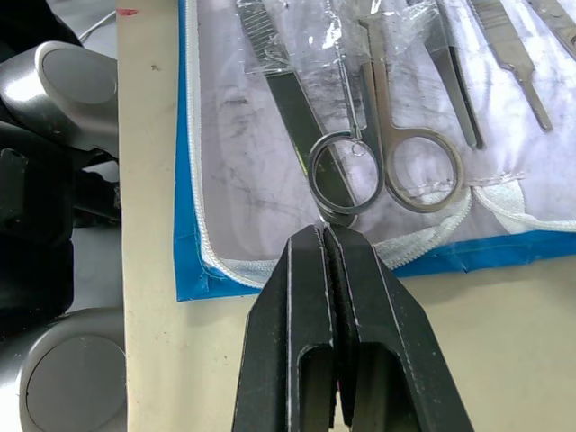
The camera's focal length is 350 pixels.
1. depth check: the point at <335, 55> vs the point at <330, 407>, which is farther
The point at <335, 55>, it's more distant.
2. Who's closer to the camera, the point at <142, 38> or the point at <191, 175>?
The point at <191, 175>, it seems.
3. does the point at <434, 33> exceed 2 inches in distance from the camera
yes
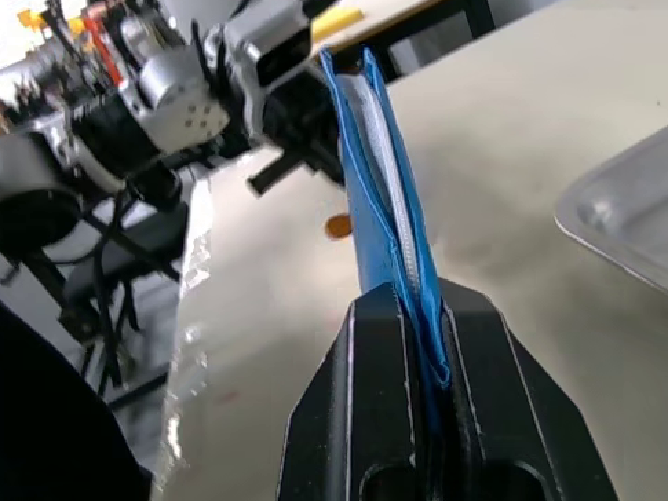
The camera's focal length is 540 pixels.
4. does the point at <551, 167> exceed 8 inches in distance from the camera
yes
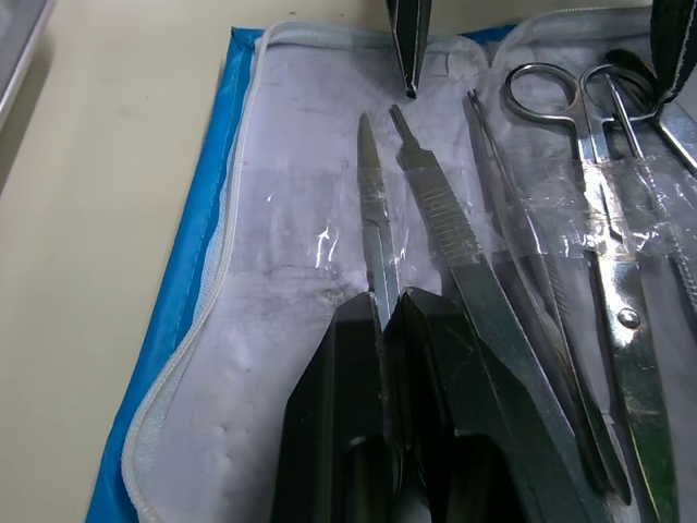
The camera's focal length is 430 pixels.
5. does the point at <154, 149> exceed 10 inches in distance from the camera
no
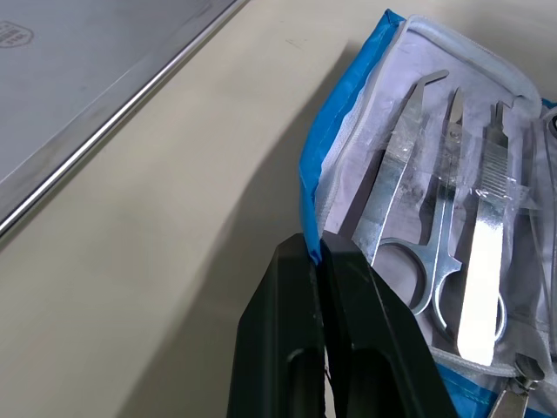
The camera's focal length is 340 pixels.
6. does the point at <384, 285> exceed 2 inches in distance from the camera
yes
